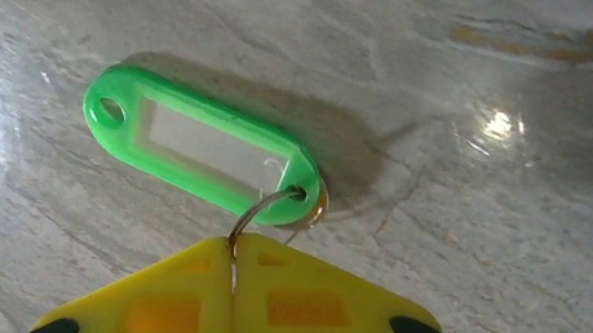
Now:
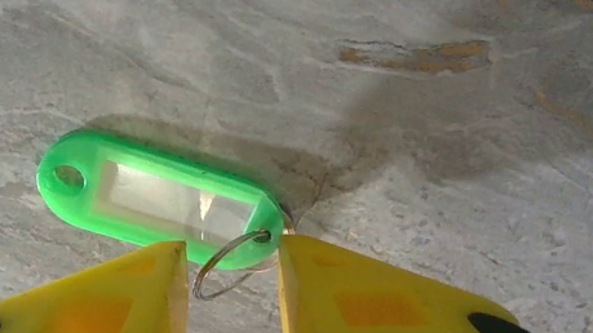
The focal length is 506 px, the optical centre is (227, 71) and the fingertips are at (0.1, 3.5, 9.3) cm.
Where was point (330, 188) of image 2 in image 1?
[429, 182]
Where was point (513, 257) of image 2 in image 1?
out of view
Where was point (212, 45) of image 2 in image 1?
[304, 11]
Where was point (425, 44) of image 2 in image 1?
[564, 28]
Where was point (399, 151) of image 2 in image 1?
[519, 152]
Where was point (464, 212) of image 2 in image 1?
out of view
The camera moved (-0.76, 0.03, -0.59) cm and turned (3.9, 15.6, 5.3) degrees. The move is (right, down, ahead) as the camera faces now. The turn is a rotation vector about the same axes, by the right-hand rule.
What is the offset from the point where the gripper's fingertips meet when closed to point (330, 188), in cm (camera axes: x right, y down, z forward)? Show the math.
Same point in image 1: (429, 182)
Lens distortion: small
With the camera's turn undone = (429, 182) rotated by (-3.9, -15.6, -5.3) degrees = (294, 198)
Disparity in x = 294 − 330 = -36 px
Pixels from centre = 294 − 227 = 67 px
Depth = (focal length × move right − pixels from centre × move ahead) ÷ disparity = (506 × (-0.76) − 67 × (-0.59)) ÷ (-36) = (-384.56 − (-39.53)) ÷ (-36) = -345.03 ÷ (-36) = 9.6 cm
Right of the camera = (x − centre x) × depth ÷ focal length = (330 − 227) × 9.6 ÷ 506 = 2.0 cm
Down from the camera = (y − centre y) × depth ÷ focal length = (188 − 71) × 9.6 ÷ 506 = 2.2 cm
From the fingertips = (right, down, depth) − fingertips = (2.0, 2.2, 9.6) − (0.1, 3.5, 9.3) = (1.9, -1.3, 0.3) cm
Between the fingers? maybe
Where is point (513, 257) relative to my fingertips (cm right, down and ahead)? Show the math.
Same point in image 1: out of view, so can't triangulate
Depth by eye ≈ 10.3 cm
Right of the camera = (x − centre x) × depth ÷ focal length = (513 − 227) × 10.3 ÷ 506 = 5.8 cm
Down from the camera = (y − centre y) × depth ÷ focal length = (257 − 71) × 10.3 ÷ 506 = 3.8 cm
From the fingertips = (right, down, depth) − fingertips = (5.8, 3.8, 10.3) − (0.1, 3.5, 9.3) = (5.7, 0.3, 1.0) cm
Between the fingers? no
